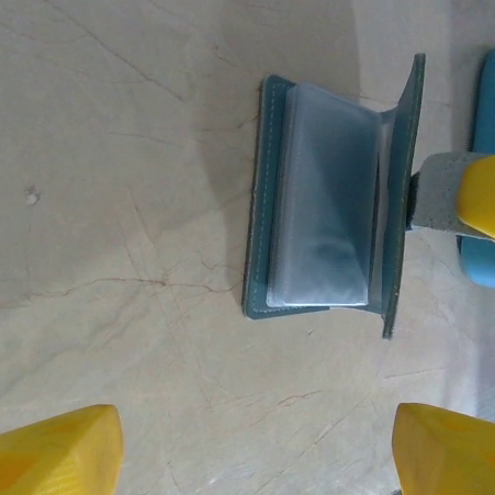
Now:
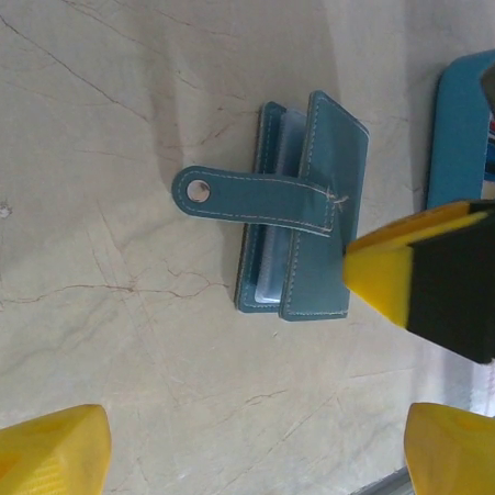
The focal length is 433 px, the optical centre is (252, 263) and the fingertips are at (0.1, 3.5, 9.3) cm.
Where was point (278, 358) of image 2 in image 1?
[312, 357]
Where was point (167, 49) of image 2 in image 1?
[203, 23]
